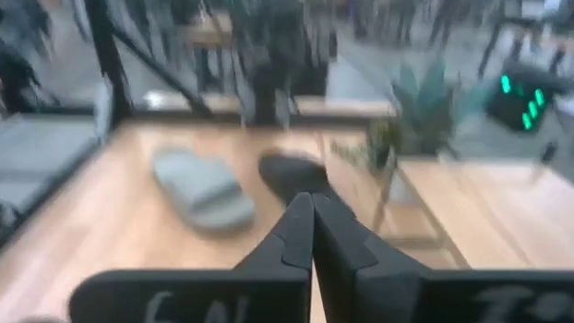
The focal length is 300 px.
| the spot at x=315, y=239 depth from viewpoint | 3 in |
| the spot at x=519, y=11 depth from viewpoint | 130 in |
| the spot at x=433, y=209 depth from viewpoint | 12 in |
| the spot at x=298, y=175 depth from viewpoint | 20 in |
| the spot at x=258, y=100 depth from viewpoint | 29 in |
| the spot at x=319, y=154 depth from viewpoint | 26 in |
